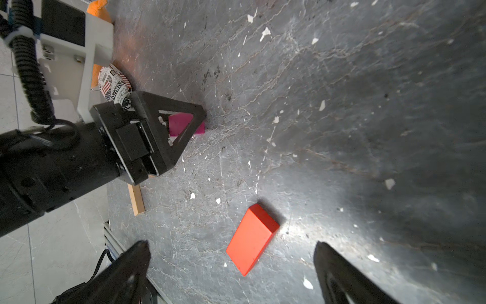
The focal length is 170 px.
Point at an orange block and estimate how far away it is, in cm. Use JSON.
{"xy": [257, 229], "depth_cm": 15.3}
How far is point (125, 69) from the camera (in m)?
0.380
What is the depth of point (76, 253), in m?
0.564
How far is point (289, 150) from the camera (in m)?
0.144
